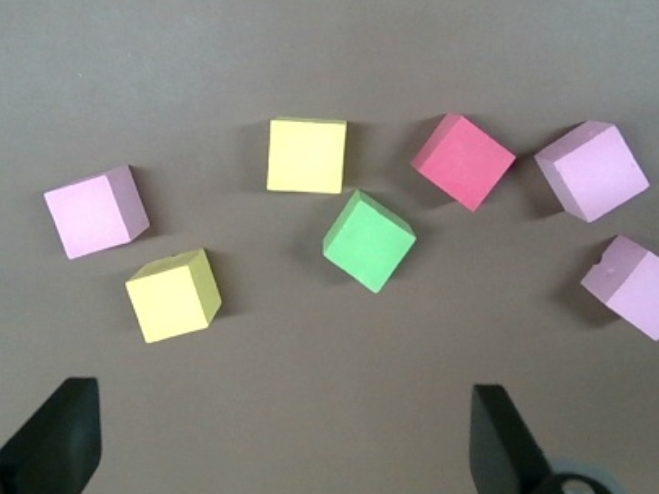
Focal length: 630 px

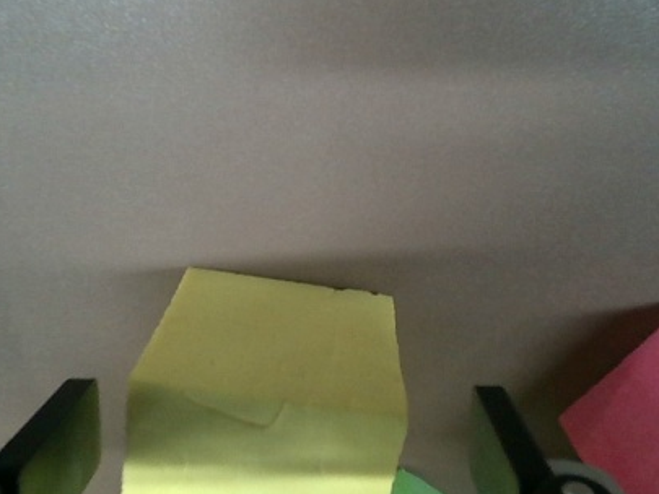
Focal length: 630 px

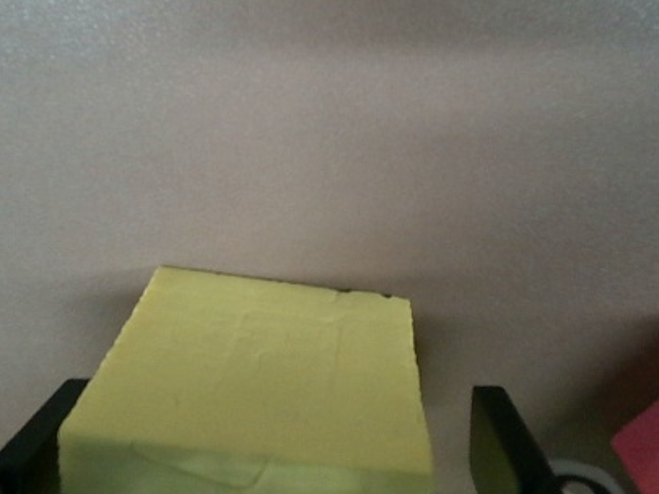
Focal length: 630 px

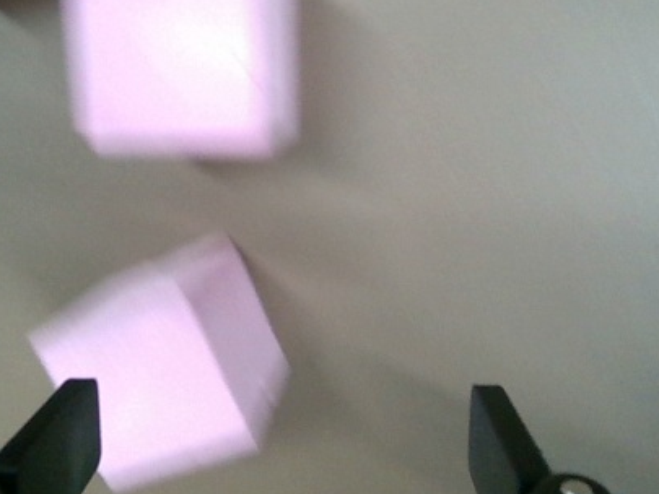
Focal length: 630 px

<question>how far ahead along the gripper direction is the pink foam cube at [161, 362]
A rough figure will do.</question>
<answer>2 in</answer>
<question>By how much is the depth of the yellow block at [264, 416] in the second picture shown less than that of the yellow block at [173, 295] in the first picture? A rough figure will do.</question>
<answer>16 in</answer>
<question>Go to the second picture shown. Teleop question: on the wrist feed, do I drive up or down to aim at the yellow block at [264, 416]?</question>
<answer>Up</answer>
